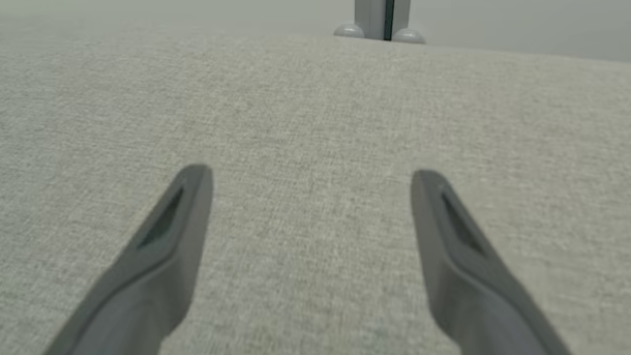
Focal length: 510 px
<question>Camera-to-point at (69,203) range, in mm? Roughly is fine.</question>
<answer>~178 millimetres</answer>
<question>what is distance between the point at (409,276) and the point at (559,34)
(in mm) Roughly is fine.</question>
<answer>~481 millimetres</answer>
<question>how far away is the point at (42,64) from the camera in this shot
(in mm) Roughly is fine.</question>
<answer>~273 millimetres</answer>
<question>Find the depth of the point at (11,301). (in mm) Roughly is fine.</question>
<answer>~147 millimetres</answer>
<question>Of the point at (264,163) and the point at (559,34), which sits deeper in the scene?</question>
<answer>the point at (559,34)</answer>
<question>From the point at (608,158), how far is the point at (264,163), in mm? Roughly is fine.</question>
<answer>~135 millimetres</answer>
